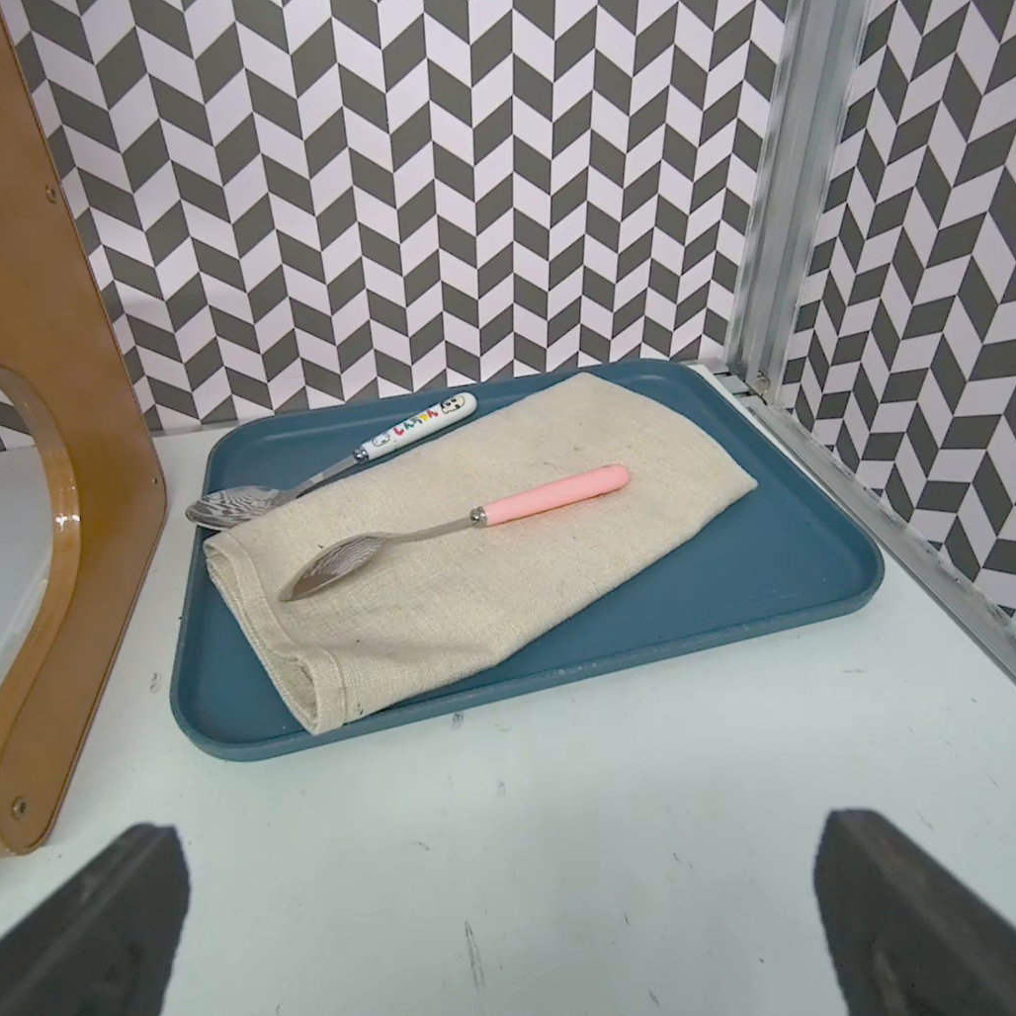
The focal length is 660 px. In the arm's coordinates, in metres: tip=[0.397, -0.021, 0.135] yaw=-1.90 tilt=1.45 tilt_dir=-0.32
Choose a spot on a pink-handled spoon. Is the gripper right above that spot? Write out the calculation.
Pink-handled spoon: at (550, 494)
Going straight down, the gripper lands: below the image
Error right in the image ≈ 0.051 m
Error up in the image ≈ 0.220 m
Image right, in the arm's axes = (cos(yaw), sin(yaw)) = (cos(-1.90), sin(-1.90)) = (-0.323, -0.946)
Image up, in the arm's axes = (-sin(yaw), cos(yaw)) = (0.946, -0.323)
Move = error right * image right + error up * image up = 0.051 * (-0.323, -0.946) + 0.220 * (0.946, -0.323) = (0.192, -0.119) m
Target = tip + move = (0.397, -0.021) + (0.192, -0.119) = (0.589, -0.140) m
Length of the move = sqrt(0.192^2 + (-0.119)^2) = 0.226 m
Lined up (within 0.02 m)? 0.226 >= 0.02, so no
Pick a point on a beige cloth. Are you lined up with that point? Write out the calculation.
Beige cloth: at (488, 621)
Going straight down, the gripper lands: below the image
Error right in the image ≈ 0.013 m
Error up in the image ≈ 0.146 m
Image right, in the arm's axes = (cos(yaw), sin(yaw)) = (cos(-1.90), sin(-1.90)) = (-0.323, -0.946)
Image up, in the arm's axes = (-sin(yaw), cos(yaw)) = (0.946, -0.323)
Move = error right * image right + error up * image up = 0.013 * (-0.323, -0.946) + 0.146 * (0.946, -0.323) = (0.134, -0.059) m
Target = tip + move = (0.397, -0.021) + (0.134, -0.059) = (0.531, -0.080) m
Length of the move = sqrt(0.134^2 + (-0.059)^2) = 0.146 m
Lined up (within 0.02 m)? 0.146 >= 0.02, so no
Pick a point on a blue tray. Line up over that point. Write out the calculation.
Blue tray: at (796, 601)
Going straight down, the gripper lands: below the image
Error right in the image ≈ 0.153 m
Error up in the image ≈ 0.165 m
Image right, in the arm's axes = (cos(yaw), sin(yaw)) = (cos(-1.90), sin(-1.90)) = (-0.323, -0.946)
Image up, in the arm's axes = (-sin(yaw), cos(yaw)) = (0.946, -0.323)
Move = error right * image right + error up * image up = 0.153 * (-0.323, -0.946) + 0.165 * (0.946, -0.323) = (0.107, -0.198) m
Target = tip + move = (0.397, -0.021) + (0.107, -0.198) = (0.504, -0.219) m
Length of the move = sqrt(0.107^2 + (-0.198)^2) = 0.225 m
Lined up before the move (within 0.02 m)? 0.225 >= 0.02, so no
